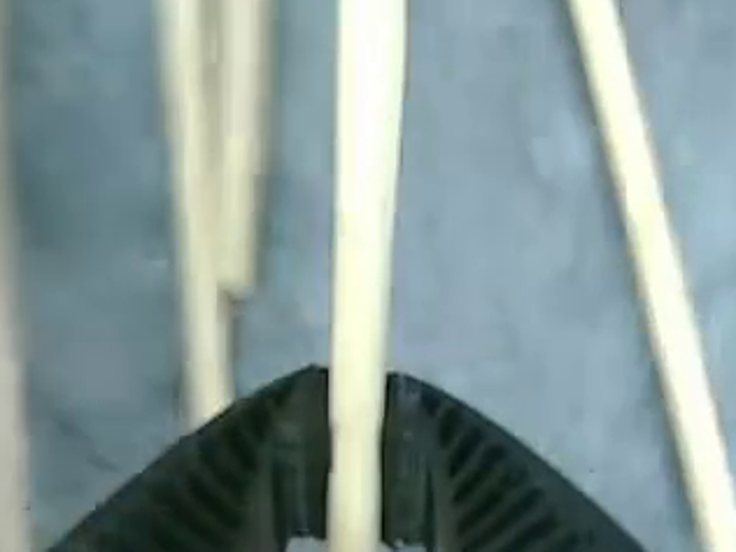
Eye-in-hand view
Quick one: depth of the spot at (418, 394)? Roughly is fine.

13 cm.

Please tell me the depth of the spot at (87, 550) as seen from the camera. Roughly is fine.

10 cm.

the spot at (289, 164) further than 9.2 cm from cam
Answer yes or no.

Yes.

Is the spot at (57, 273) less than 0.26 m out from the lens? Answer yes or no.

Yes.

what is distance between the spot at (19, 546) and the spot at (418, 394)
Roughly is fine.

9 cm.

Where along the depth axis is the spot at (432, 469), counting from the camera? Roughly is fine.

11 cm.

